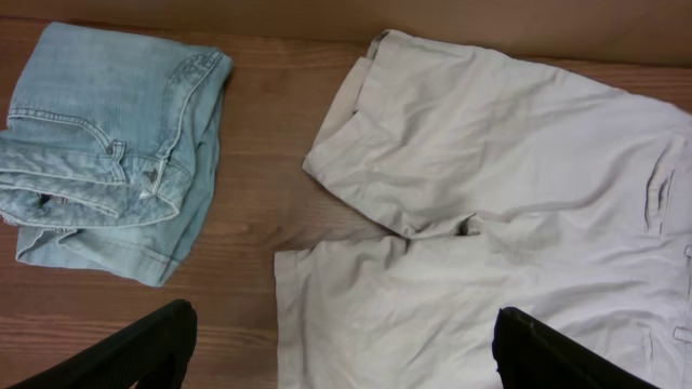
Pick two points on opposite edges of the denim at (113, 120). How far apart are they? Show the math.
Real span ≈ 27.8 cm
Endpoints: (87, 268), (129, 33)
Span in pixels = sqrt((129 - 87)^2 + (268 - 33)^2) = 239 px
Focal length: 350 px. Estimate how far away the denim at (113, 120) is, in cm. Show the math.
Distance = focal length * real span / span in pixels = 350 * 27.8 / 239 = 40.7 cm
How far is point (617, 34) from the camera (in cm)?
43.1
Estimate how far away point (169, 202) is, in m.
0.376
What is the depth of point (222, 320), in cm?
41.2
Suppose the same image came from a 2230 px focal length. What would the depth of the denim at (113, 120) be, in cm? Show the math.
Distance = focal length * real span / span in pixels = 2230 * 27.8 / 239 = 259.4 cm
